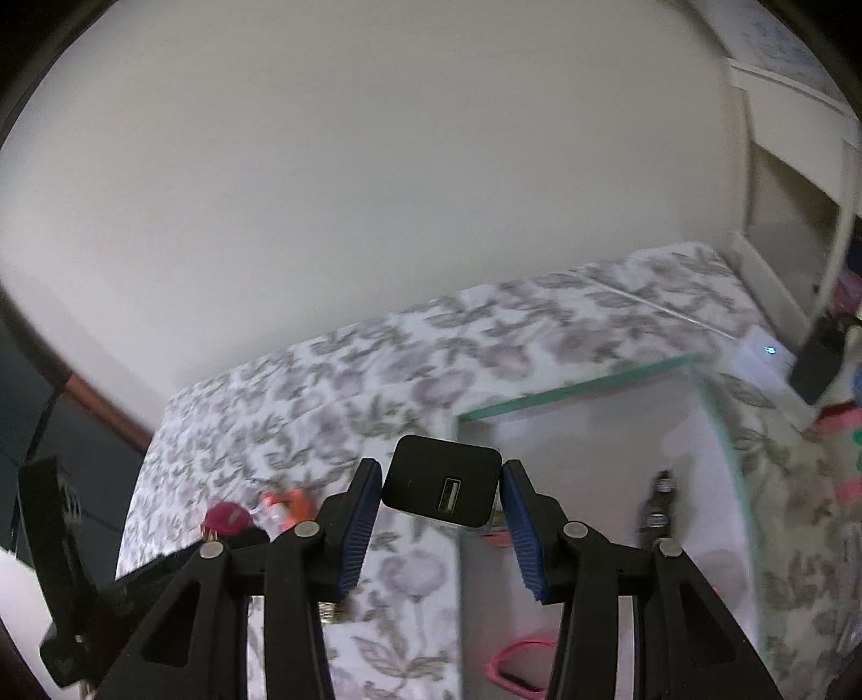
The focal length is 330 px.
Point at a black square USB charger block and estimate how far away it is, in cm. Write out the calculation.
Position in the image: (438, 480)
Endpoints: (389, 467), (496, 491)
Size in pixels = √((496 - 389)² + (491 - 467)²) = 110 px
Actual size ≈ 4.1 cm
Depth = focal length × actual size / size in pixels = 330 × 4.1 / 110 = 12.3 cm
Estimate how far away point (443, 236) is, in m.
0.417
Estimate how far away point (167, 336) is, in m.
0.618
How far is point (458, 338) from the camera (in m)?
0.410
